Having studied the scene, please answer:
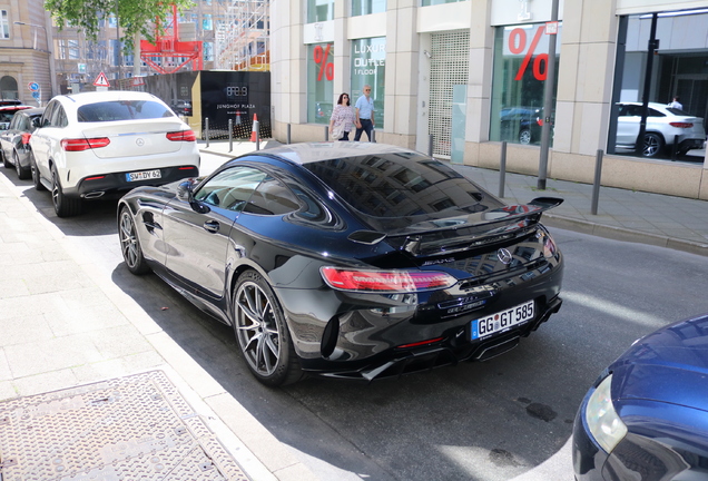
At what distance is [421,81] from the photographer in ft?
57.7

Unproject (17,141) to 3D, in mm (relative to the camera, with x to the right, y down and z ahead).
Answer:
(-6748, -1974, 13297)

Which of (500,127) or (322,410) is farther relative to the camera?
(500,127)

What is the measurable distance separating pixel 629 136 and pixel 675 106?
94 cm

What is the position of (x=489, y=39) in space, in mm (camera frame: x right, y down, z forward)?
(3102, -4608, 15219)

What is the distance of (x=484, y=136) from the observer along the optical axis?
15.6 m

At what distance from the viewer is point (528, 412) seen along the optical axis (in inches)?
151

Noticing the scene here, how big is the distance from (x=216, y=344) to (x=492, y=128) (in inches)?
472

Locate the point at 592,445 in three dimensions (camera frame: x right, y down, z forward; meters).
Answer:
(0.88, 0.76, 2.45)

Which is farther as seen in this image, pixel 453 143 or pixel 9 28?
pixel 9 28

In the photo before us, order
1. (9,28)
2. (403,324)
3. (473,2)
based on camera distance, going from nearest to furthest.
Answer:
(403,324)
(473,2)
(9,28)

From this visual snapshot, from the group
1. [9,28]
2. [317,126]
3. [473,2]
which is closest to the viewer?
[473,2]

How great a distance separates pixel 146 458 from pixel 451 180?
268cm

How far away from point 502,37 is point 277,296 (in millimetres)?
12869

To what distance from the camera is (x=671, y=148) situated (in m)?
12.0

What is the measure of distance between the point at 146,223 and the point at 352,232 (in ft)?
9.36

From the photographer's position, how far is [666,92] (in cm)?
1222

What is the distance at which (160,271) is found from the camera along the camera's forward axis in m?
5.75

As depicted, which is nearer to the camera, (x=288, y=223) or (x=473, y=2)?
(x=288, y=223)

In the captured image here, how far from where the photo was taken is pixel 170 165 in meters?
9.35

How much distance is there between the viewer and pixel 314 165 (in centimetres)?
445

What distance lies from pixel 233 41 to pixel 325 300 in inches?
1528

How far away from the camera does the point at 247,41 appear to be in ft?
116
